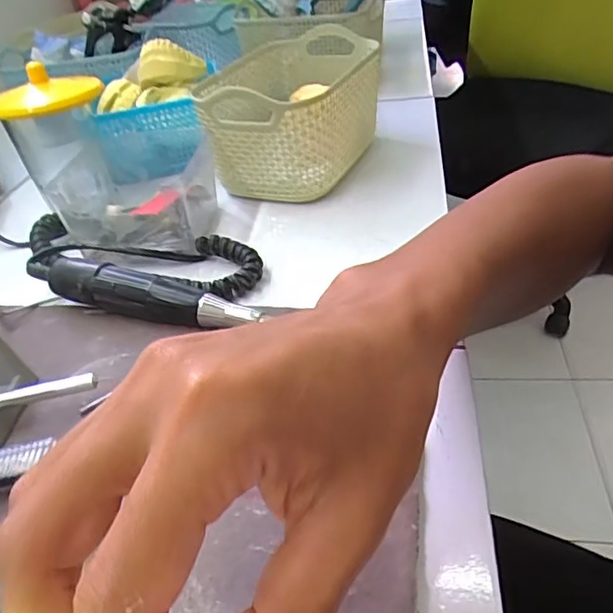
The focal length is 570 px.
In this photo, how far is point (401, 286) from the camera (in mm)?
195

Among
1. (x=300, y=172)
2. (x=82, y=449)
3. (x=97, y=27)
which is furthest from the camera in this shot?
(x=97, y=27)

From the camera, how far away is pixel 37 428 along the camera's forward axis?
0.934ft

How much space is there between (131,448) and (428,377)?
9.0cm

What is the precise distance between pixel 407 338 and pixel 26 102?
15.14 inches

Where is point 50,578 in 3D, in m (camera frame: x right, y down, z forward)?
(-0.056, 0.060, 0.125)

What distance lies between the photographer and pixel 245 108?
0.394m

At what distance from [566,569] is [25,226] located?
1.933 feet

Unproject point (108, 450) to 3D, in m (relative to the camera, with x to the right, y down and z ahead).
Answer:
(-0.046, 0.034, 0.133)

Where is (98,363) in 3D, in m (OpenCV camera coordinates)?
(-0.115, 0.032, 0.313)

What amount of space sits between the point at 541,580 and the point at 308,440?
0.460 m

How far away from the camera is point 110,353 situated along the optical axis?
0.322 meters

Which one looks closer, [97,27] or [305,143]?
[305,143]

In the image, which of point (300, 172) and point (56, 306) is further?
point (300, 172)

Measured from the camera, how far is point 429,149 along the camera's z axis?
0.510 m

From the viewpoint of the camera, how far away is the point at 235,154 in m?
0.427

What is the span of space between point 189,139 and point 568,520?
93.3 centimetres

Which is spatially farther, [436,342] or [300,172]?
[300,172]

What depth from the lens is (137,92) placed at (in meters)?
0.540

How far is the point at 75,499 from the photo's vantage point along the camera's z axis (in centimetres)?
12.9

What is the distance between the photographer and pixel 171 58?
0.518 meters

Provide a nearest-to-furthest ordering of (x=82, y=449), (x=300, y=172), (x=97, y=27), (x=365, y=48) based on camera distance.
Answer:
(x=82, y=449) → (x=300, y=172) → (x=365, y=48) → (x=97, y=27)

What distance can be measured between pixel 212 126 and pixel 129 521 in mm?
349
